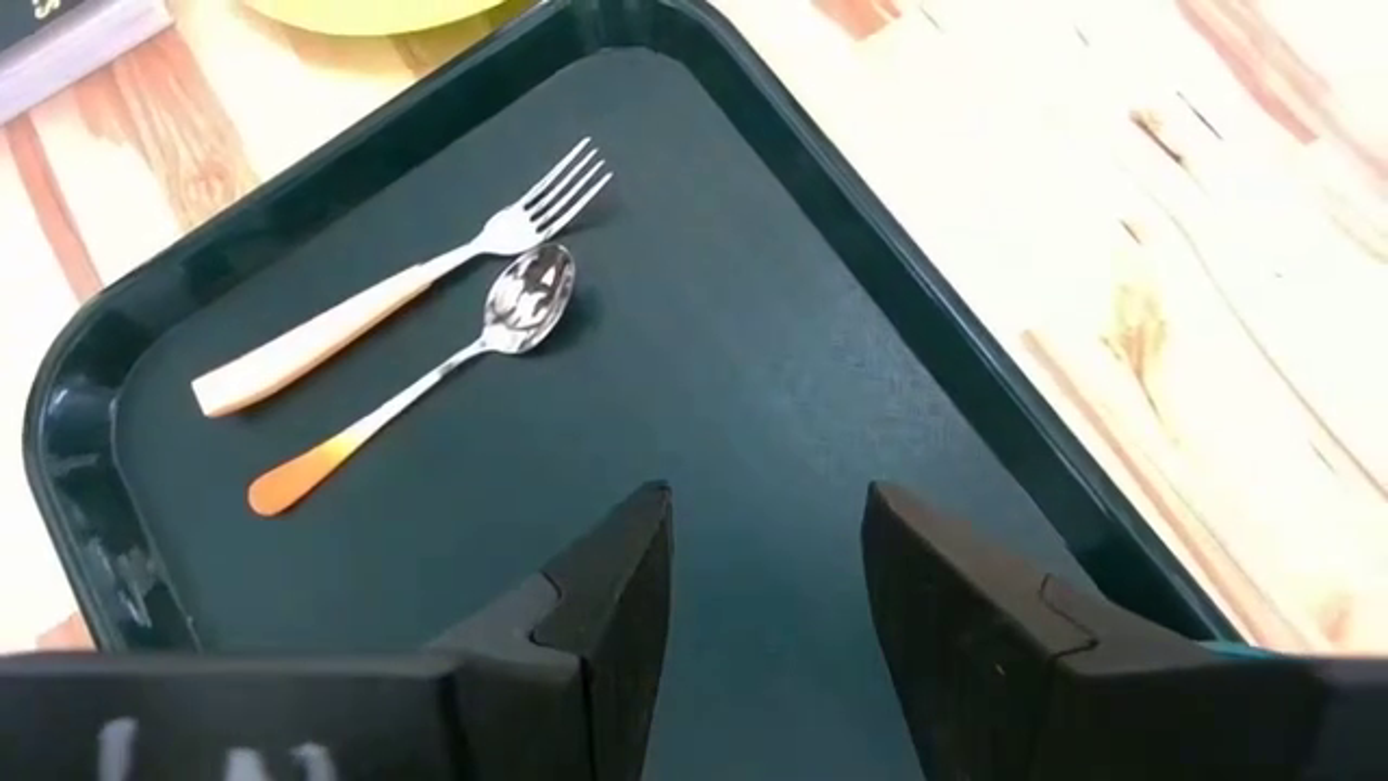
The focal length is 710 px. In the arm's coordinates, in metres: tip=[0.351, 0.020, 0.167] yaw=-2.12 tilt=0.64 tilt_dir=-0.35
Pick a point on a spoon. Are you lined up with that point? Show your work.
Spoon: at (532, 289)
Spot straight below the gripper: (796, 559)
Gap right in the image ≈ -0.108 m
Gap up in the image ≈ 0.111 m
Image right, in the arm's axes = (cos(yaw), sin(yaw)) = (cos(-2.12), sin(-2.12)) = (-0.522, -0.853)
Image up, in the arm's axes = (-sin(yaw), cos(yaw)) = (0.853, -0.522)
Move = gap right × image right + gap up × image up = -0.108 × (-0.522, -0.853) + 0.111 × (0.853, -0.522) = (0.151, 0.034) m
Goal = tip + move = (0.351, 0.020) + (0.151, 0.034) = (0.502, 0.054) m
Length of the move = √(0.151² + 0.034²) = 0.155 m
Lined up (within 0.02 m)? 0.155 ≥ 0.02, so no
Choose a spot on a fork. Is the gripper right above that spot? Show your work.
Fork: at (523, 226)
Spot straight below the gripper: (796, 559)
Gap right in the image ≈ -0.117 m
Gap up in the image ≈ 0.144 m
Image right, in the arm's axes = (cos(yaw), sin(yaw)) = (cos(-2.12), sin(-2.12)) = (-0.522, -0.853)
Image up, in the arm's axes = (-sin(yaw), cos(yaw)) = (0.853, -0.522)
Move = gap right × image right + gap up × image up = -0.117 × (-0.522, -0.853) + 0.144 × (0.853, -0.522) = (0.184, 0.025) m
Goal = tip + move = (0.351, 0.020) + (0.184, 0.025) = (0.535, 0.045) m
Length of the move = √(0.184² + 0.025²) = 0.186 m
Lined up (within 0.02 m)? 0.186 ≥ 0.02, so no
